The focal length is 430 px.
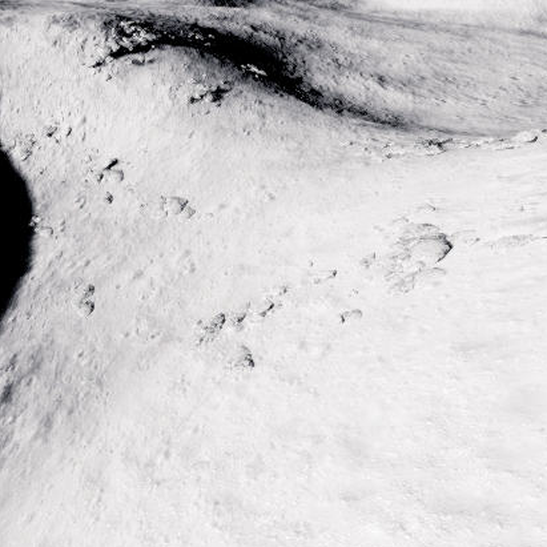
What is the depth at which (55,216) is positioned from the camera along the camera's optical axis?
34010 millimetres

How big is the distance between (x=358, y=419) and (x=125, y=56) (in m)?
50.2

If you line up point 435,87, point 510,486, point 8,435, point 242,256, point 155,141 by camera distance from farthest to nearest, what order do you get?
point 435,87
point 155,141
point 242,256
point 8,435
point 510,486

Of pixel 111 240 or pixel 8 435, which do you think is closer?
pixel 8 435

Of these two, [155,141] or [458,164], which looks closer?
[458,164]

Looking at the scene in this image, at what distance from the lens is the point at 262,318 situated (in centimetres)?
1778

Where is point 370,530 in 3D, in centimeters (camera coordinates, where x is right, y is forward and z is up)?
(157, 766, -422)

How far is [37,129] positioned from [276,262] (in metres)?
34.5

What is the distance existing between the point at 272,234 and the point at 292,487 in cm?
1672

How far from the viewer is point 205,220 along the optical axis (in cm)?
2983

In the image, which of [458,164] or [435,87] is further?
[435,87]

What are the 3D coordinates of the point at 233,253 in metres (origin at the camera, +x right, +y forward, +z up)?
(-2.41, 24.85, 1.26)

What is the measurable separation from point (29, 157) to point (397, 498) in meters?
43.9

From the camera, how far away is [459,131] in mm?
40267

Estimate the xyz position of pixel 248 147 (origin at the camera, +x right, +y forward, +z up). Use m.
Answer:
(-2.36, 37.37, 11.49)

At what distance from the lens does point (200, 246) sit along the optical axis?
27.0 m

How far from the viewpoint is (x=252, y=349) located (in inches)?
633

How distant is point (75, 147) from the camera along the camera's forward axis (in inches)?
1592

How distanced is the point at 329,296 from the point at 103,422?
9.48 m

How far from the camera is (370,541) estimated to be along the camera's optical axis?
7.47 meters

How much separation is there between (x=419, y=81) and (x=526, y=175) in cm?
5254

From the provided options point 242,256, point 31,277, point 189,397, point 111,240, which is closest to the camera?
point 189,397

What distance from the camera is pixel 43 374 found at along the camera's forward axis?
19.4 m
